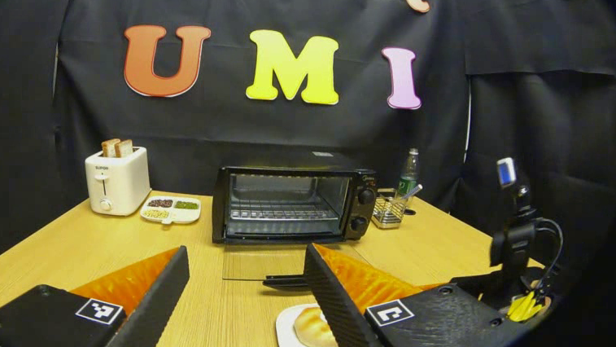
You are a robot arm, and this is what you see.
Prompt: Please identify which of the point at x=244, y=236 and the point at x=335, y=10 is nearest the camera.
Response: The nearer one is the point at x=244, y=236.

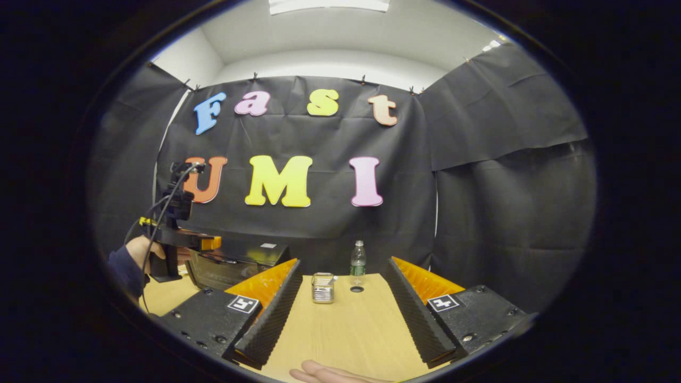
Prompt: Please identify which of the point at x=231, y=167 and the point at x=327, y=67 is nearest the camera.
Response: The nearer one is the point at x=231, y=167.

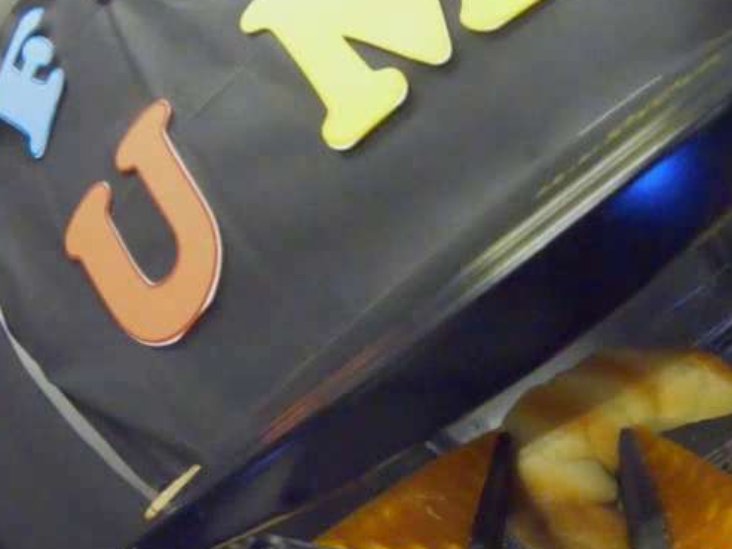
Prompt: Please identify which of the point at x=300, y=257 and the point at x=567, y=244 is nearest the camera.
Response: The nearer one is the point at x=567, y=244.

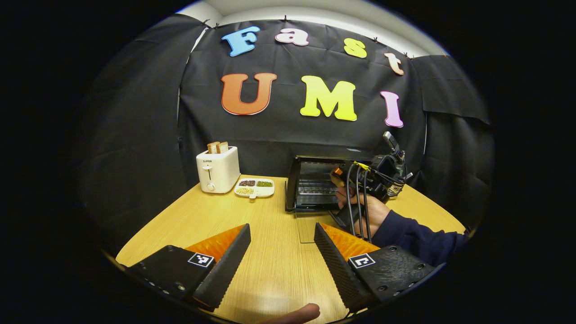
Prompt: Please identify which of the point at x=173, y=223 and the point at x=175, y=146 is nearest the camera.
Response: The nearer one is the point at x=173, y=223.

